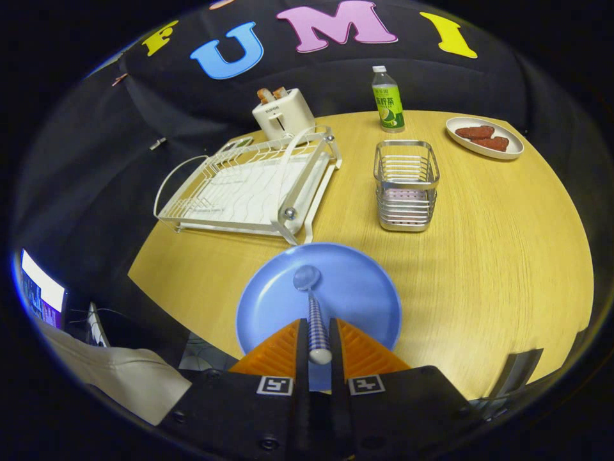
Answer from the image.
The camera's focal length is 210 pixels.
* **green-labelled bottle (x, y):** (x=387, y=99)
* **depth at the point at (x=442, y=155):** 13 inches
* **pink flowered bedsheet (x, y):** Not in frame
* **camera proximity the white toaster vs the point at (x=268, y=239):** The point at (x=268, y=239)
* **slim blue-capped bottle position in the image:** Not in view
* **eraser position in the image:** No eraser in this image
